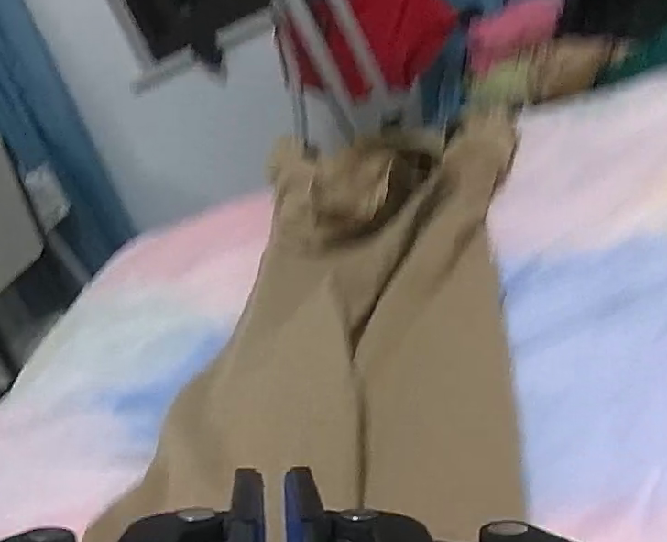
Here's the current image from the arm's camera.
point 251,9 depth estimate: 1.8 m
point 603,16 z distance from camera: 1.3 m
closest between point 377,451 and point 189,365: point 377,451
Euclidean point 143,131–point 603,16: 1.3 m
